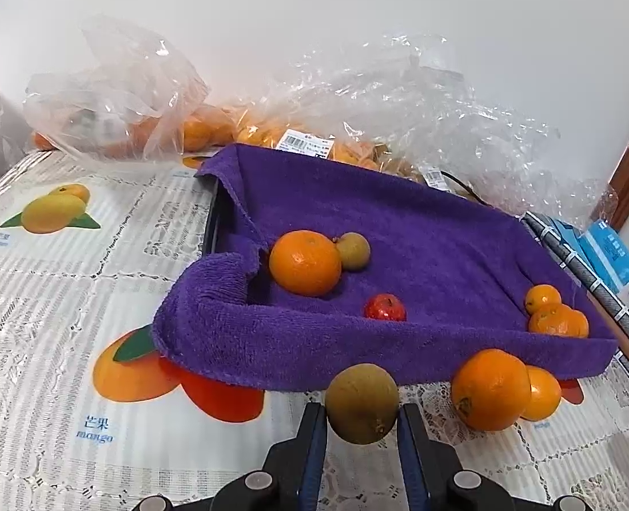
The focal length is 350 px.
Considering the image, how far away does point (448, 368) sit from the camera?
165mm

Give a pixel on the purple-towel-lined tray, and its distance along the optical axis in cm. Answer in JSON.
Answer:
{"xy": [424, 248], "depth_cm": 29.9}

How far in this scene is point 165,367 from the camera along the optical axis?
0.471ft

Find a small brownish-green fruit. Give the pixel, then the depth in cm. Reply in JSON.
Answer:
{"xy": [362, 403], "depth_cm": 10.4}

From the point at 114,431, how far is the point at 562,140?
0.713 metres

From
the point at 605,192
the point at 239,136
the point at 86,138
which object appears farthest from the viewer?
the point at 605,192

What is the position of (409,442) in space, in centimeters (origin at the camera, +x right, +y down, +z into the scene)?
(2.6, 5.2, 8.6)

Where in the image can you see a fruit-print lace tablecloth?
[24, 299]

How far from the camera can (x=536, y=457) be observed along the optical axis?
0.480 ft

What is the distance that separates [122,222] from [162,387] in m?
0.141

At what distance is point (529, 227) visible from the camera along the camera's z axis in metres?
0.365

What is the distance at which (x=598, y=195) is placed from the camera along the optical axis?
0.565 meters

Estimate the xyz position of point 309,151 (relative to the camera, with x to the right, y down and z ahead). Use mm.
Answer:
(-8, -116, 378)

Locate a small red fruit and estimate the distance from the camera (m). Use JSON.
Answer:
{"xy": [385, 308], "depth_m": 0.185}

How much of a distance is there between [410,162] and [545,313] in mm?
246

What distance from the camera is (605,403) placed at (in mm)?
198

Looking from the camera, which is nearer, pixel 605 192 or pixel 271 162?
pixel 271 162

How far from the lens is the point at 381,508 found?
112 millimetres

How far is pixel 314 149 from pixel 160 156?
163 millimetres

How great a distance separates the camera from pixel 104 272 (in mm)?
183

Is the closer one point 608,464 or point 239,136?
point 608,464
